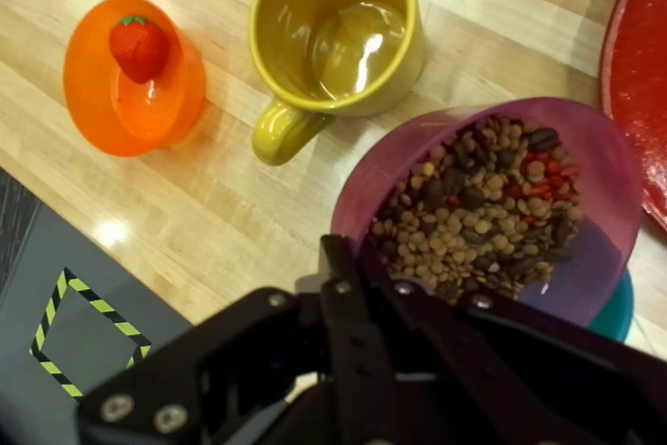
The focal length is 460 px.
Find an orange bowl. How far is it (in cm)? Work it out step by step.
Pixel: (87, 85)
Endpoints: (65, 94), (199, 54)
Size in pixels = sqrt((199 - 65)^2 + (94 - 54)^2) = 140 px
Physical size: about 11.8 cm
Depth = focal length * physical size / size in pixels = 460 * 11.8 / 140 = 38.8 cm
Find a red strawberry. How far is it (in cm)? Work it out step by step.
Pixel: (139, 50)
Endpoints: (119, 67), (159, 27)
Size in pixels = sqrt((159 - 119)^2 + (67 - 27)^2) = 57 px
Physical size: about 4.4 cm
Depth = focal length * physical size / size in pixels = 460 * 4.4 / 57 = 35.5 cm
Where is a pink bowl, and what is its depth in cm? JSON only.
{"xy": [614, 161], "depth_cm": 17.5}
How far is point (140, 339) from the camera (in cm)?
174.7
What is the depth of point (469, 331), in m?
0.101
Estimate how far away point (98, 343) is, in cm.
184.3
